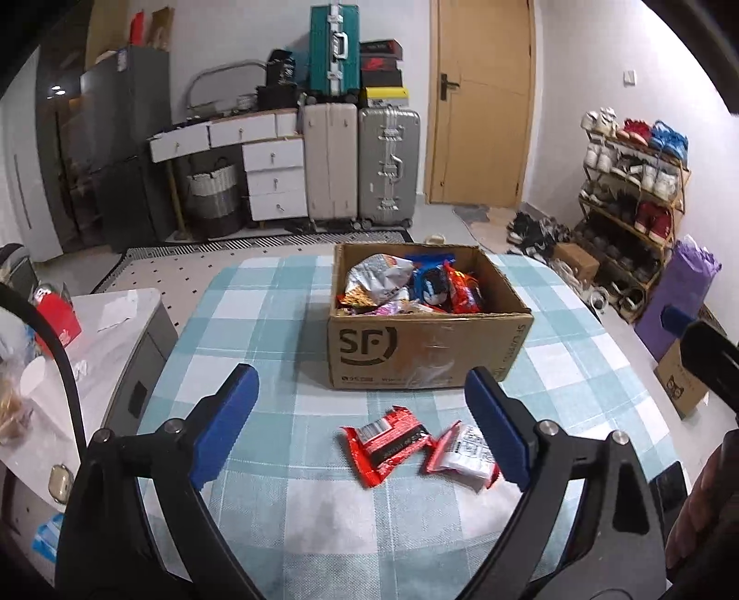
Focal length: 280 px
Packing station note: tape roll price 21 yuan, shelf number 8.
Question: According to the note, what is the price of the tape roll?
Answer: 21 yuan

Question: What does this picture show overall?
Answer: Two dark robot gripper arms reach over a checked tablecloth with an open box of packaged snacks and two loose packets, in a room with suitcases, drawers and a shoe rack.

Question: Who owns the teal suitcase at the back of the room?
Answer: Can't tell from the photo.

Question: Compute the depth of the point at (338, 111) in camera coordinates. Tell me briefly.
Answer: 1.47 meters, roughly.

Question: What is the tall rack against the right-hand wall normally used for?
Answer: It is used for storing and organising shoes.

Question: Between the point at (365, 45) and the cardboard box at pixel (430, 344), what's closest to the camera? Use a full sentence.
Answer: It looks like the cardboard box at pixel (430, 344) is nearer.

